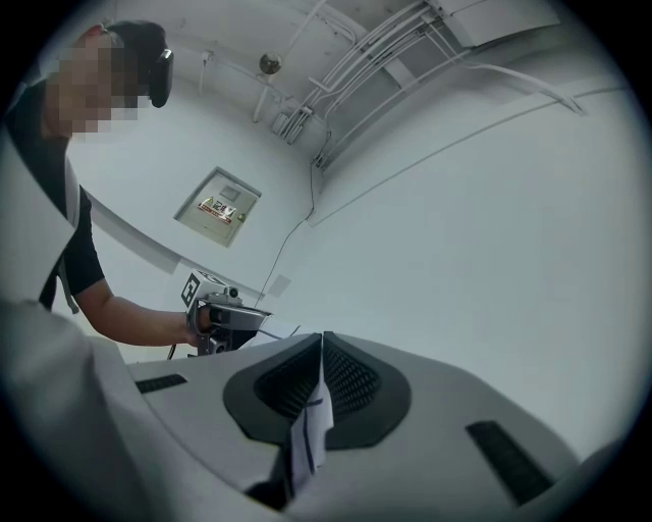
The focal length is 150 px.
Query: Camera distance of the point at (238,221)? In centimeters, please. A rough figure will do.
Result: 96 cm
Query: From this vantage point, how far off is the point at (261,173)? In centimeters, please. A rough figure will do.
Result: 107 cm
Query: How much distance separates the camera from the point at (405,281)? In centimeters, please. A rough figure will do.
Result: 40 cm
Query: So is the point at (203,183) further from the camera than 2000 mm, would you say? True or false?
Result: false
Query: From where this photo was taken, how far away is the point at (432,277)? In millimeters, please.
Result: 339 mm
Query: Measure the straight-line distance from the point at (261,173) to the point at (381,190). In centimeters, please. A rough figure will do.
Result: 95 cm
